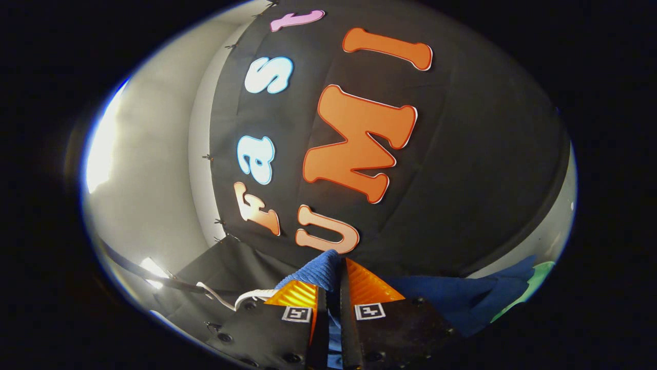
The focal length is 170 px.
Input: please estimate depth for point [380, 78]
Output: 36.6 centimeters from the camera.
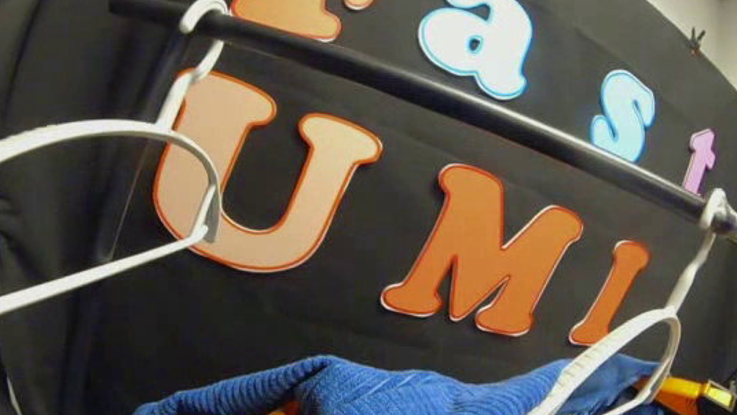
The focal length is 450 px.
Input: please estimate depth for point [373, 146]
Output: 67.3 centimeters from the camera.
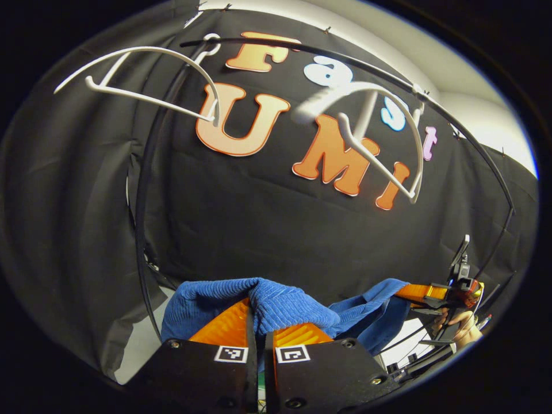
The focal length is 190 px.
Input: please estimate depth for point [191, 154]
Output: 63.2 centimeters from the camera.
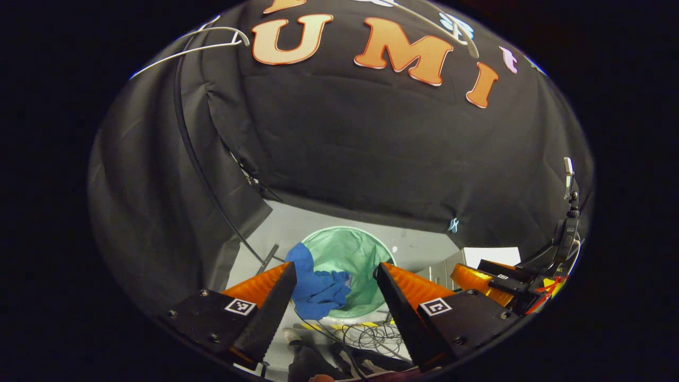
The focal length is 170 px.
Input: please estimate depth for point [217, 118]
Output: 56.0 centimeters from the camera.
